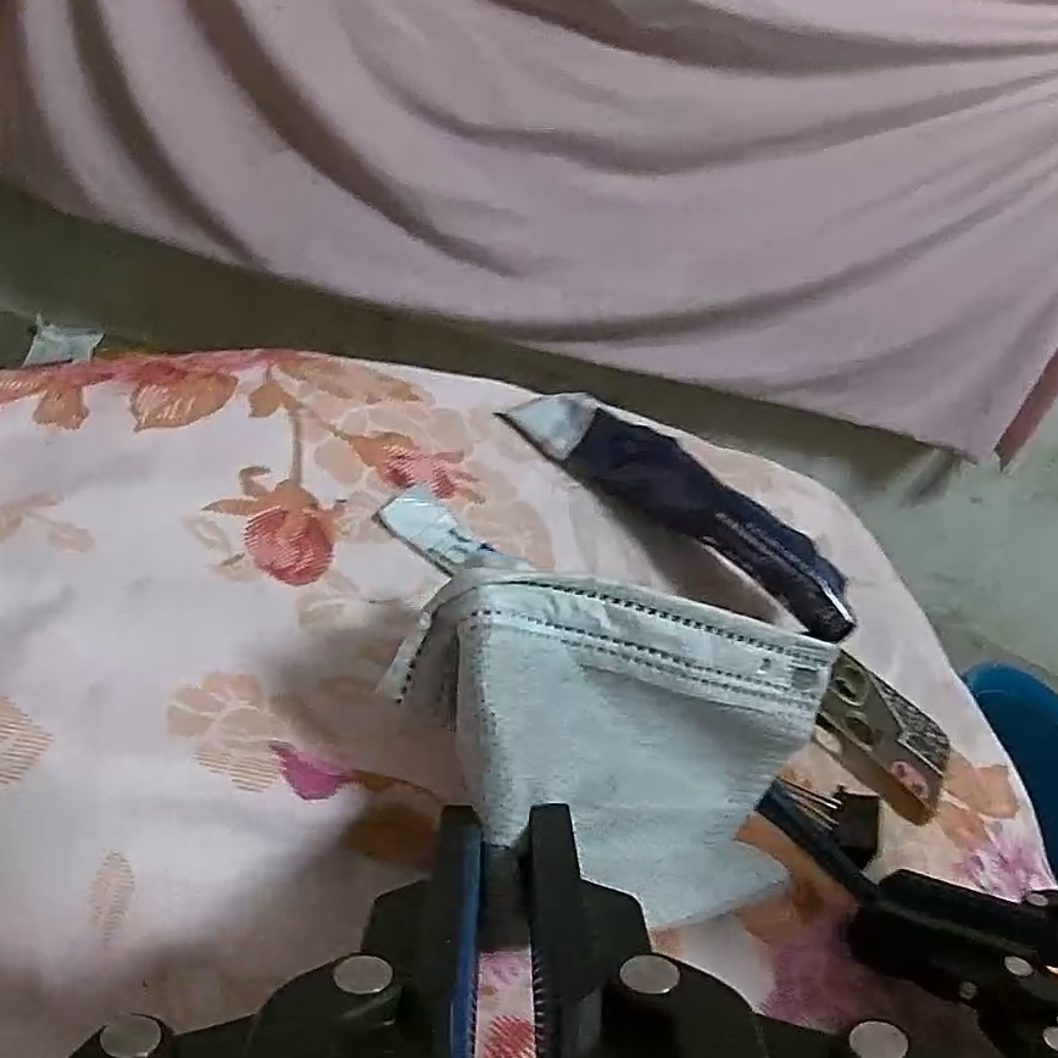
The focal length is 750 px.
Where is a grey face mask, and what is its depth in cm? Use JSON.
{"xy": [644, 710], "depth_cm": 12.7}
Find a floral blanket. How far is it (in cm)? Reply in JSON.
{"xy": [74, 759], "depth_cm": 11.7}
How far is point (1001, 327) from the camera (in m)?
0.93
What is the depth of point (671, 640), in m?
0.13
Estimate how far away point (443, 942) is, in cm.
8.3
